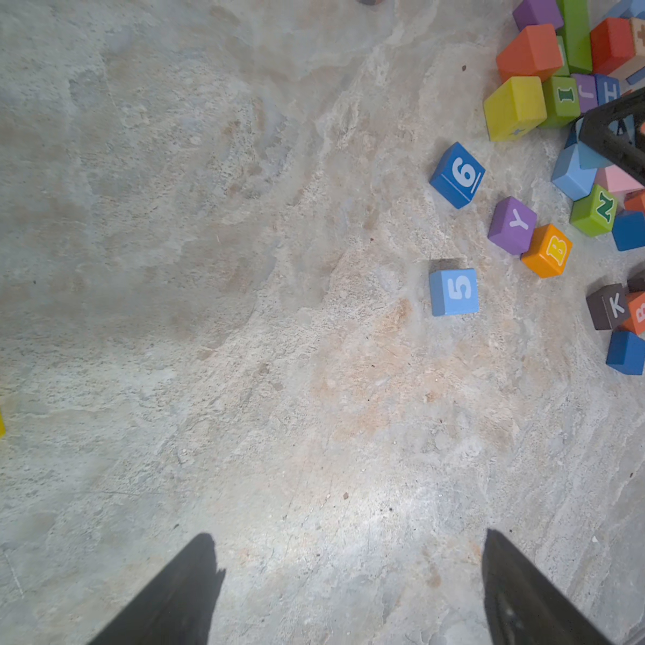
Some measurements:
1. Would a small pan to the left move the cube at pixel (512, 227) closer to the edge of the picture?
yes
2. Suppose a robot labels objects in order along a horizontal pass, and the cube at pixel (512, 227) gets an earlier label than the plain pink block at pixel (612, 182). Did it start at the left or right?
left
